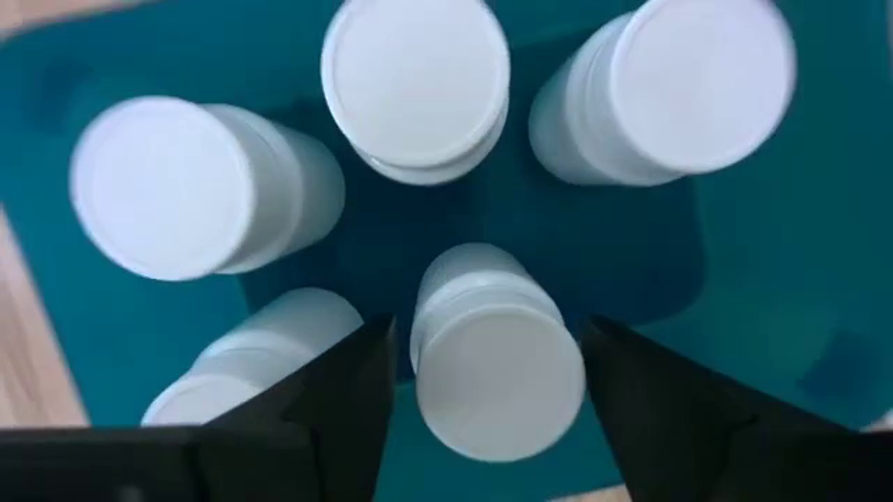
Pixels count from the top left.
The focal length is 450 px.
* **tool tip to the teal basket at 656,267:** 3.6 in
